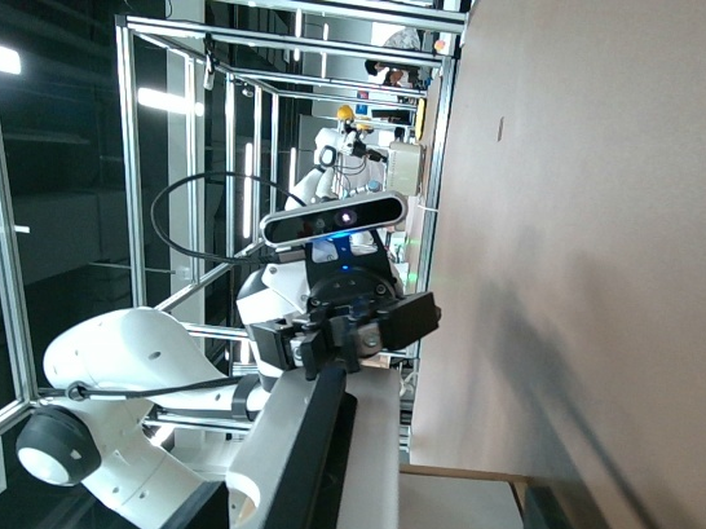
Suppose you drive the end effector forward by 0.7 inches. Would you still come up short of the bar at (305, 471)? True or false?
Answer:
True
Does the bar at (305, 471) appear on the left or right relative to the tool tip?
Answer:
left
